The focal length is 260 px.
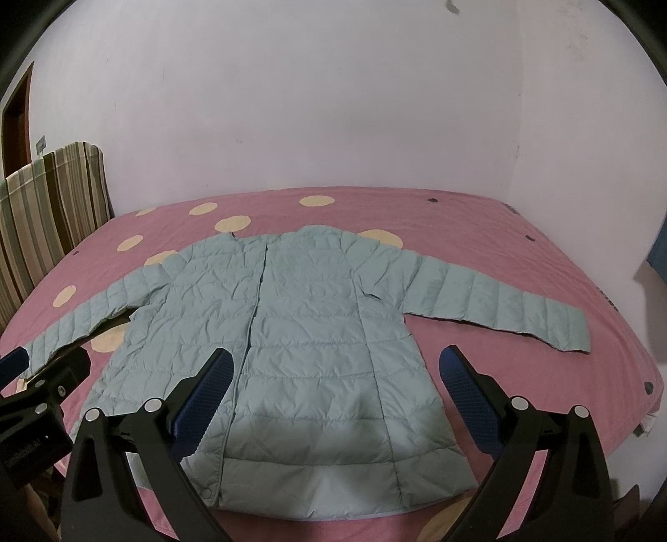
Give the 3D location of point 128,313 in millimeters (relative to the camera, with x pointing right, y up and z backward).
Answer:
(-372, -70, -316)

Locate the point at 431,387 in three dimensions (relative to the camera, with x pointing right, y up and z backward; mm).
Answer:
(102, -125, -238)

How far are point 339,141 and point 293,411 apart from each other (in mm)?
796

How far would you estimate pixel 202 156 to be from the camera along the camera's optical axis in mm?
769

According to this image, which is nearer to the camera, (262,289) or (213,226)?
(262,289)

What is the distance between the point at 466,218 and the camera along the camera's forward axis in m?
0.664

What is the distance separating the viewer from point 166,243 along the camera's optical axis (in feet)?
1.842

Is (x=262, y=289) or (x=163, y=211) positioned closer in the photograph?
(x=262, y=289)

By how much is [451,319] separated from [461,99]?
781 mm

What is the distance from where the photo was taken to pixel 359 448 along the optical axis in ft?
0.621

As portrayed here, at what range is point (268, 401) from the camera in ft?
0.752

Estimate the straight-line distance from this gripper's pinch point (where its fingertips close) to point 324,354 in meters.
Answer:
0.169

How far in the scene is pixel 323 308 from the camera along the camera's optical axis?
352 mm

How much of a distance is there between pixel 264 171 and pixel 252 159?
66 millimetres

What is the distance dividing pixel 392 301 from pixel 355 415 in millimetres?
190

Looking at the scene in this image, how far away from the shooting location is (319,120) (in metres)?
0.711

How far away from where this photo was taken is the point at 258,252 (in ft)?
1.574

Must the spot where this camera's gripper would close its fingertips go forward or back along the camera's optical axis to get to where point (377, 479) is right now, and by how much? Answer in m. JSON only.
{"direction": "forward", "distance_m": 0.032}

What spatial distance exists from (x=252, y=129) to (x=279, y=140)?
0.363 ft

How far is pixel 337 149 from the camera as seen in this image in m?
0.768

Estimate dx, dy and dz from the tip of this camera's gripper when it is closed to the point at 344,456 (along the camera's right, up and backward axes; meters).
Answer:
(0.004, -0.132, -0.054)

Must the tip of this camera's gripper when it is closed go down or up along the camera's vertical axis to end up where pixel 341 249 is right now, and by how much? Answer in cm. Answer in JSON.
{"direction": "up", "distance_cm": 8.3}

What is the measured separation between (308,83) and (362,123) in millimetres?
234

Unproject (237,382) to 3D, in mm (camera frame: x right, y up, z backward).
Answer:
(-115, -123, -244)

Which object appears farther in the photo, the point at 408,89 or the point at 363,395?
the point at 408,89

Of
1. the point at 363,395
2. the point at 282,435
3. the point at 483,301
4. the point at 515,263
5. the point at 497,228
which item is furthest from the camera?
the point at 497,228

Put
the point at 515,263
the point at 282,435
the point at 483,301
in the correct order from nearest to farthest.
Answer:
the point at 282,435 → the point at 483,301 → the point at 515,263
